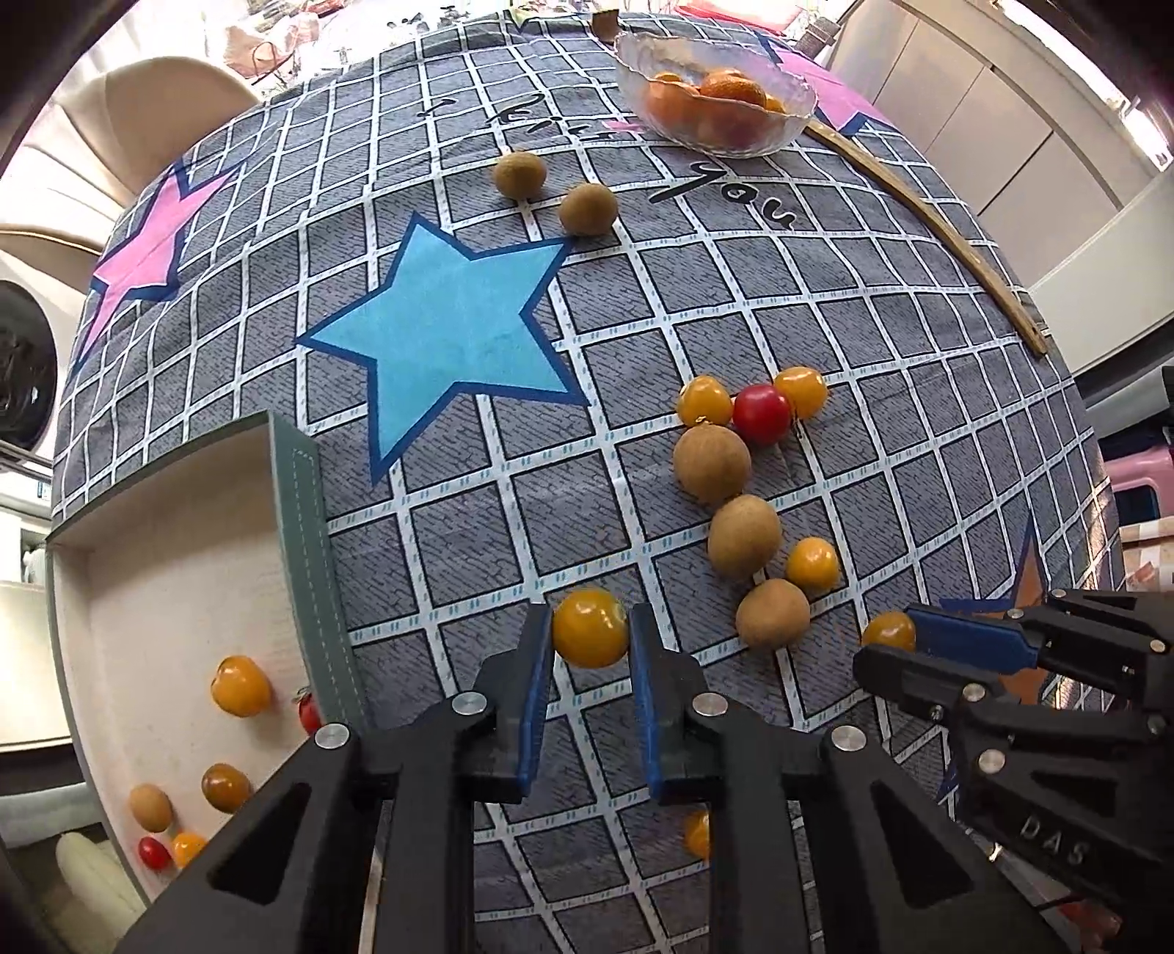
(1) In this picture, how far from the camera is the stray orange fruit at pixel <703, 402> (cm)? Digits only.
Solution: 15.4
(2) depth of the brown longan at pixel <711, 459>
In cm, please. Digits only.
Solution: 14.5
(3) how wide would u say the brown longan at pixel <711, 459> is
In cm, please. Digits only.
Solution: 2.7
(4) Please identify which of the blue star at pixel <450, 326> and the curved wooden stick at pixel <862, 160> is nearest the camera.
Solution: blue star
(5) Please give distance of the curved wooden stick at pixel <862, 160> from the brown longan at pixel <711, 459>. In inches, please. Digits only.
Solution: 11.3
